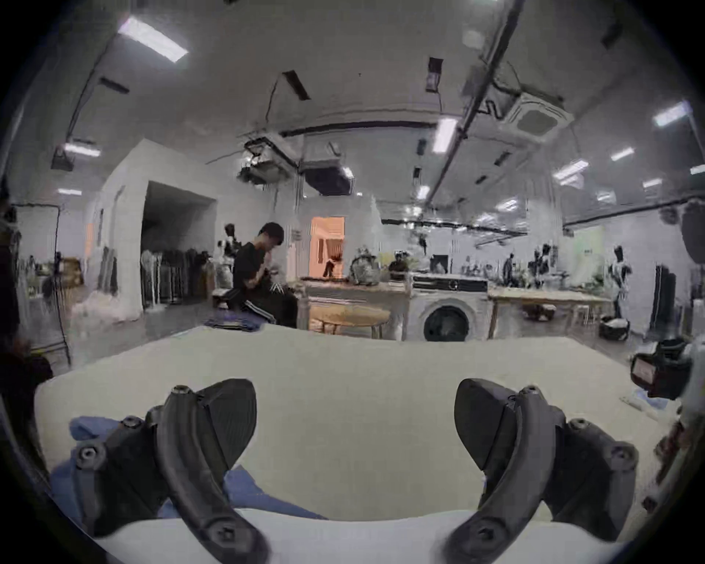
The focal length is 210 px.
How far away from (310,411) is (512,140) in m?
8.113

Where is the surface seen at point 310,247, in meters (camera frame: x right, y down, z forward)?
(-1.436, -1.164, 6.862)

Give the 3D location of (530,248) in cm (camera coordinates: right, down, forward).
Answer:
(565.0, -109.0, 502.2)

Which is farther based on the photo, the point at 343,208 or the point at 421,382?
the point at 343,208

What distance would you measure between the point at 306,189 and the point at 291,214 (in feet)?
4.263

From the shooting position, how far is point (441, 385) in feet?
1.779

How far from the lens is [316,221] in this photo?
6.742m

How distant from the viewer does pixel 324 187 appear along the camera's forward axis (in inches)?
227.15

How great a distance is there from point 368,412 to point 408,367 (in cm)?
28.3

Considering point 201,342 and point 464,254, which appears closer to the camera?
point 201,342

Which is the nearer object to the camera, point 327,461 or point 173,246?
point 327,461

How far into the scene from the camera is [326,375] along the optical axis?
0.602 meters

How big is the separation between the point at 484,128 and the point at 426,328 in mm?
6503

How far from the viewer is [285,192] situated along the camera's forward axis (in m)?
5.950

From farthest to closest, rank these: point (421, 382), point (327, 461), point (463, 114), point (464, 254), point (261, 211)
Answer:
point (464, 254)
point (261, 211)
point (463, 114)
point (421, 382)
point (327, 461)

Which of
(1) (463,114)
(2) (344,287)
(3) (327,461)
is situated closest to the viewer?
(3) (327,461)

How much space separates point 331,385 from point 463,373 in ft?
1.436

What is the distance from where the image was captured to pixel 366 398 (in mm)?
489

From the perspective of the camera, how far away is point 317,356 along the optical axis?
2.396ft

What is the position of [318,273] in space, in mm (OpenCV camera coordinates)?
(-1151, -300, 6938)

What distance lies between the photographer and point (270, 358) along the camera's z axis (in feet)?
2.188

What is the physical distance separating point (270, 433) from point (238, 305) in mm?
1533

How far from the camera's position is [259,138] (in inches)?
150.32
